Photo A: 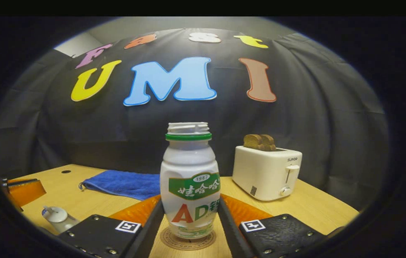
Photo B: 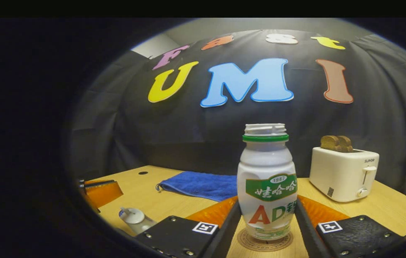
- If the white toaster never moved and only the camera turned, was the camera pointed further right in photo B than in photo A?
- no
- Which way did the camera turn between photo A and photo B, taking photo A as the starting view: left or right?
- left
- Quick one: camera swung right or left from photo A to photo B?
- left
